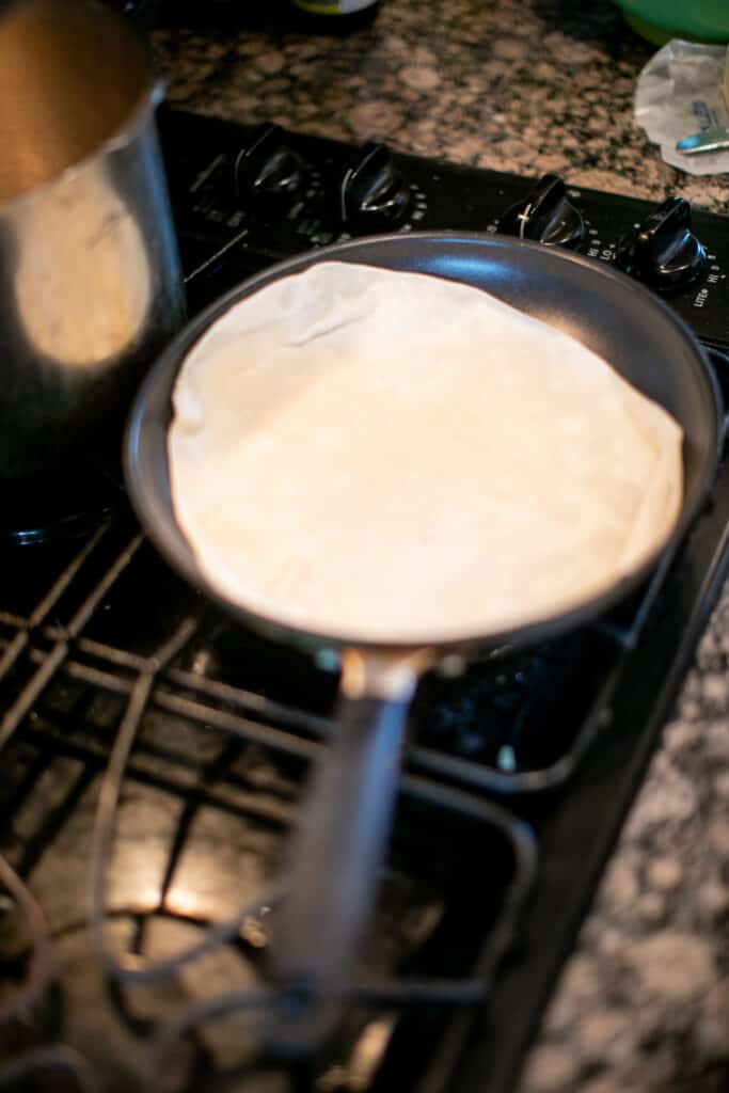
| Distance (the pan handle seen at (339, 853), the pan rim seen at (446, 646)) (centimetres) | 10 |
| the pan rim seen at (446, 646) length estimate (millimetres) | 260 |
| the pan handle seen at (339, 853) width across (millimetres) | 34 |
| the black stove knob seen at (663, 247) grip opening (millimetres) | 42 |
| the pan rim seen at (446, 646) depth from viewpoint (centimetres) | 68 |
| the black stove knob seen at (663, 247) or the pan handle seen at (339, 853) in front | pan handle |
